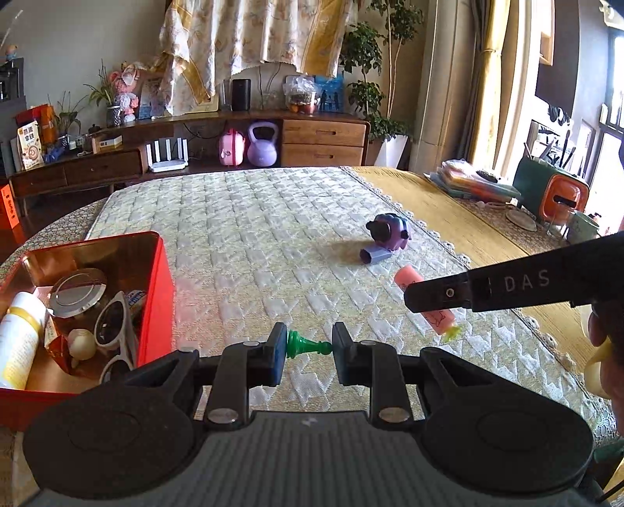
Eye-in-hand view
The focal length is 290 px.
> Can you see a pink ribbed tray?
No.
> distance camera point <208, 194>
No need to be exact.
0.48 meters.
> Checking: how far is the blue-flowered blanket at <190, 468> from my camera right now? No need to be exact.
The camera can't see the blue-flowered blanket from here.
> What's the range from the camera to the quilted tabletop at <253, 234>? No need to be exact.
0.39 meters.
> Locate a red tin box and estimate the distance from the camera (metres).
<155, 300>, 0.20 meters
> Could you estimate how far point <77, 172> is from the camera? No need to be exact.
1.32 meters.
